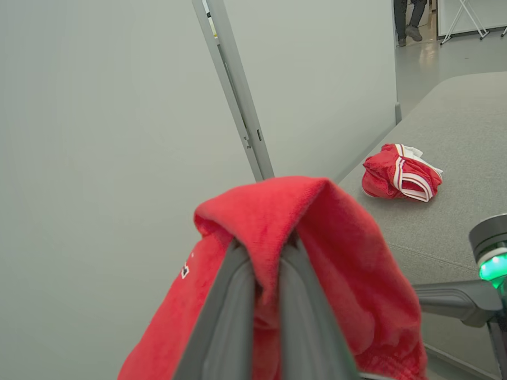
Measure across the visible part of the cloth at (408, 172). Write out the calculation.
Physical size ≈ 14.5 cm
Edges: (366, 169), (441, 175)
Size in pixels = √((441 − 366)² + (175 − 169)²) = 75 px
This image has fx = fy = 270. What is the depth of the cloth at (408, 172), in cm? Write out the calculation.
Depth = focal length × physical size / size in pixels = 270 × 14.5 / 75 = 52.2 cm
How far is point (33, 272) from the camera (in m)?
0.520
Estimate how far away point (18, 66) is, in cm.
43.1
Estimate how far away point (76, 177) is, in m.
0.533
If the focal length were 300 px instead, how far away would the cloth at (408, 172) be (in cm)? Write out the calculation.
Depth = focal length × physical size / size in pixels = 300 × 14.5 / 75 = 58.0 cm
